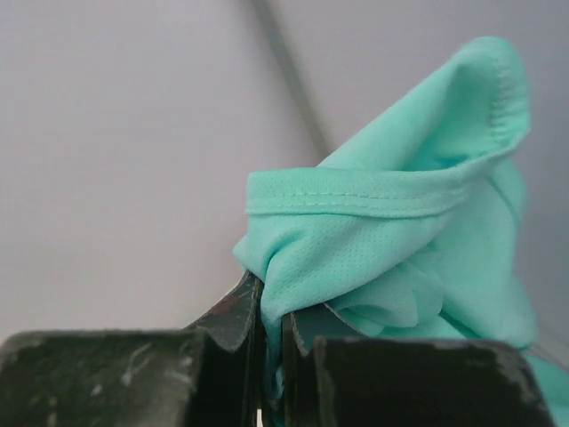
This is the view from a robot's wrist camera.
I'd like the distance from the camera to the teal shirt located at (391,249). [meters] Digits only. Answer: 0.10
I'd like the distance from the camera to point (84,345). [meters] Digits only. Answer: 0.03
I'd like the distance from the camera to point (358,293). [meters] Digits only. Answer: 0.12
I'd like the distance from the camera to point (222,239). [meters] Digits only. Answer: 0.69
